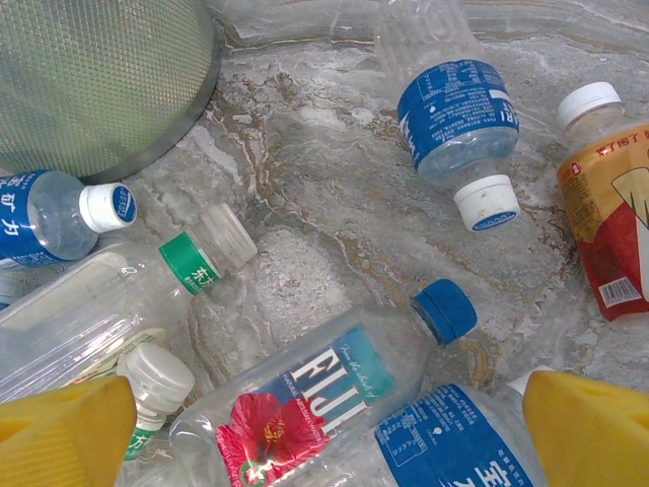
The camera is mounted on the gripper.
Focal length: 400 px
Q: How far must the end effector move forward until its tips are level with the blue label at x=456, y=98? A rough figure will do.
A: roughly 15cm
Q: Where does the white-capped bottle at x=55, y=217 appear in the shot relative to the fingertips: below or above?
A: above
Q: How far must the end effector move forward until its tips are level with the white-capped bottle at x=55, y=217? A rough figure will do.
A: roughly 16cm
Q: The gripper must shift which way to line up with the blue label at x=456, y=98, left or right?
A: right
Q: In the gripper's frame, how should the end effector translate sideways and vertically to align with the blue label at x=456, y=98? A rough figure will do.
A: right 7cm and up 5cm
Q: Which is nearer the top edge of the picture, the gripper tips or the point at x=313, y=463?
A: the gripper tips
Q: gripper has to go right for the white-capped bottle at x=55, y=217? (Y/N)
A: N
